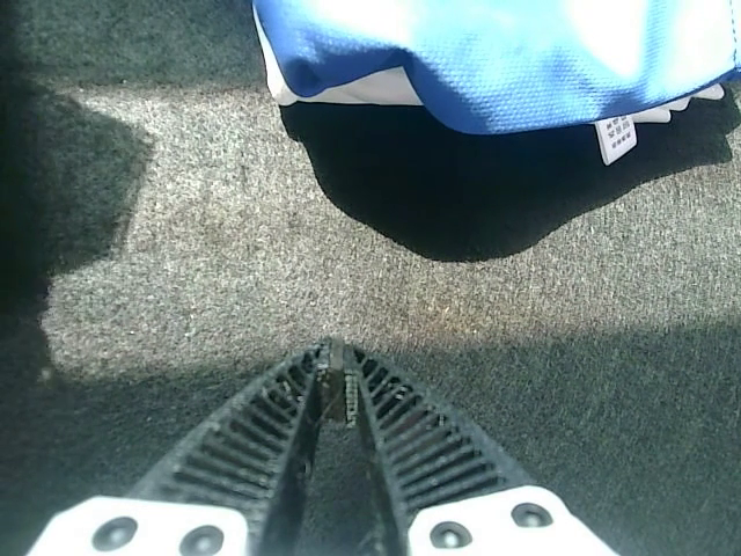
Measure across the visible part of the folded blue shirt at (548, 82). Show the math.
True size ≈ 14.8 cm
Edges: (268, 82), (721, 82)
Size in pixels = 721 − 268 = 453 px
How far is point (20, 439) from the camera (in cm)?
13.9
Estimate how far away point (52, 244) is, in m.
0.152
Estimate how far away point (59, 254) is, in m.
0.152
